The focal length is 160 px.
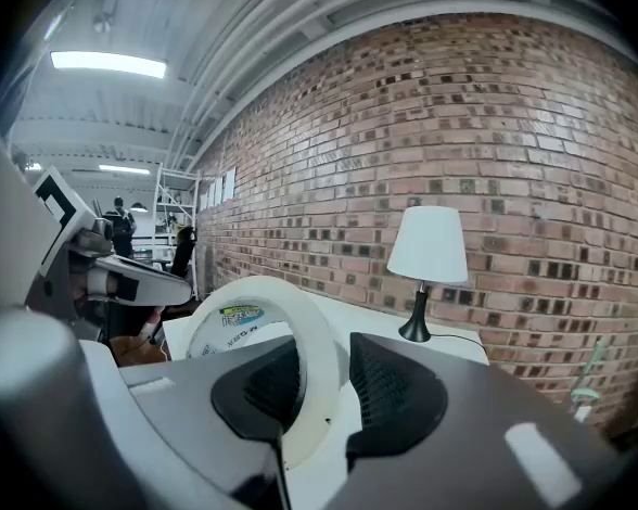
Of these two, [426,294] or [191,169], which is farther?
[191,169]

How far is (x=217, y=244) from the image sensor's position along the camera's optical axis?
153.1 centimetres

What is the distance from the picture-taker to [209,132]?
198.5cm

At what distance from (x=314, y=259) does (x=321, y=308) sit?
243 mm

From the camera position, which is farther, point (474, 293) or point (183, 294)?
point (474, 293)

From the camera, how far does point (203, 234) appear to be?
1855 mm

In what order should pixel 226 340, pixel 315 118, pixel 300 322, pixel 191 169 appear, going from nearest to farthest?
pixel 300 322, pixel 226 340, pixel 315 118, pixel 191 169

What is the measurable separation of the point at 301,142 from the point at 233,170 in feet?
2.807

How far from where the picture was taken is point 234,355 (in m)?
0.066

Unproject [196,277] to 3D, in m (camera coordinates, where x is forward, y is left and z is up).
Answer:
(2.169, 1.851, -0.335)

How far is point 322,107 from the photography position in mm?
696

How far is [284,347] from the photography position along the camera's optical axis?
7.9 cm

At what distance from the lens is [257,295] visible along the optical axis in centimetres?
10.4

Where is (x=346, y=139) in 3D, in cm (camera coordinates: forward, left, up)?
(62.7, -11.6, 51.3)

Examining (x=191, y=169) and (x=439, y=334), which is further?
(x=191, y=169)

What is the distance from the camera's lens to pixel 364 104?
0.560 metres

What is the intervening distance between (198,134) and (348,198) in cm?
335.5

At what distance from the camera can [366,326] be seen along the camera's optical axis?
478mm

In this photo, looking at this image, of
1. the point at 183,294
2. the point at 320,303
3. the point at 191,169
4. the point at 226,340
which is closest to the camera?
the point at 226,340

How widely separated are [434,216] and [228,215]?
151.5 centimetres

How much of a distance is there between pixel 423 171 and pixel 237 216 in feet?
4.210

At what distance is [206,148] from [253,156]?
1.798 m

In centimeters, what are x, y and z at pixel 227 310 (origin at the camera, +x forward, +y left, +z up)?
(10.8, 6.7, -4.1)
